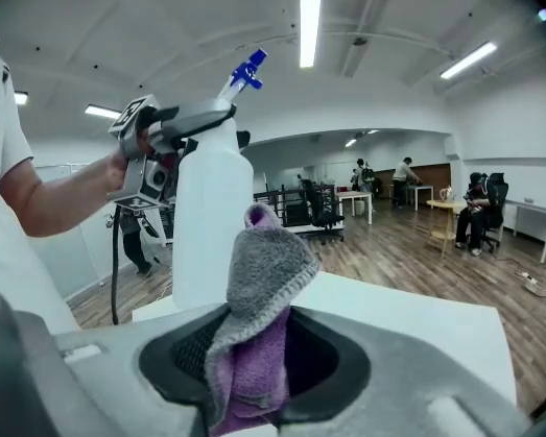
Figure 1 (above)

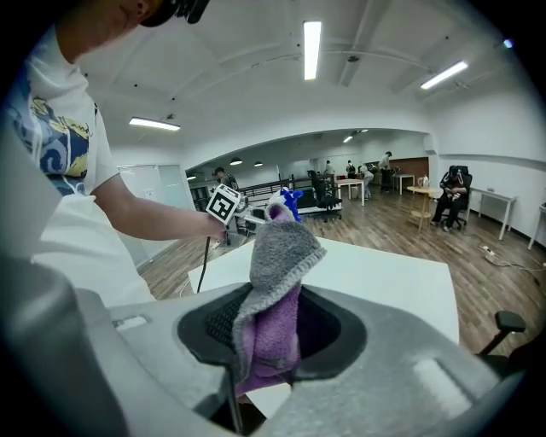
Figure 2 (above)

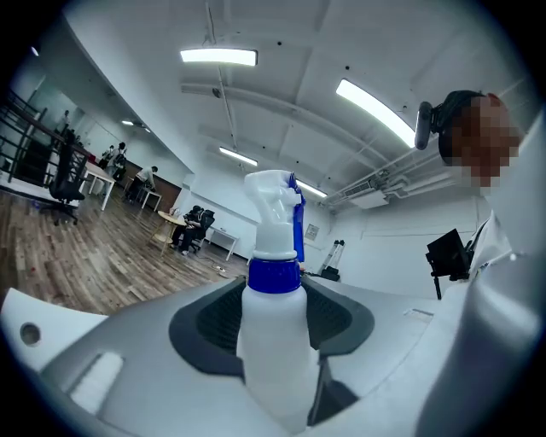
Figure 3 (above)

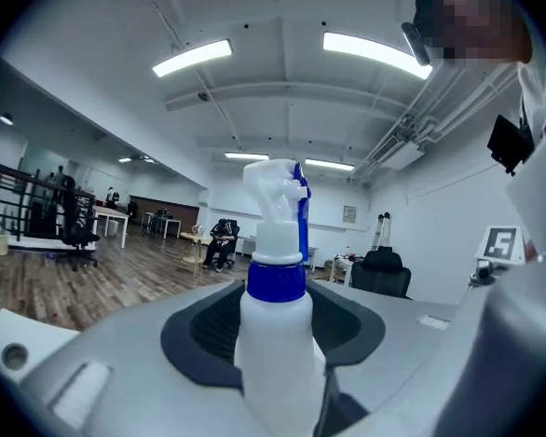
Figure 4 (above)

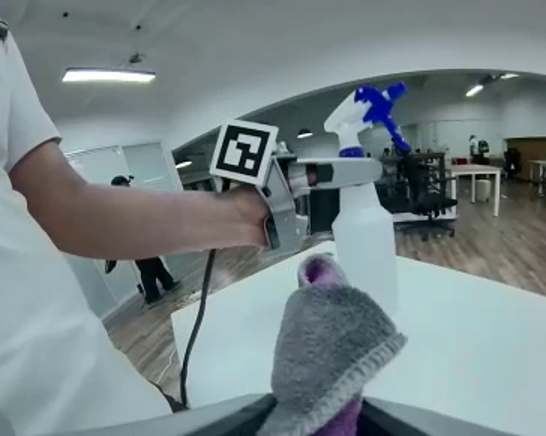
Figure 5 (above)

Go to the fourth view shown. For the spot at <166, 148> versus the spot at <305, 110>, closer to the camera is the spot at <305, 110>.
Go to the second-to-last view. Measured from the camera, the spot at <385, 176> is 320 cm away.
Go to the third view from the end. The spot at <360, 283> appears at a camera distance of 234 cm.
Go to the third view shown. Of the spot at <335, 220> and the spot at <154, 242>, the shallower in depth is the spot at <154, 242>.
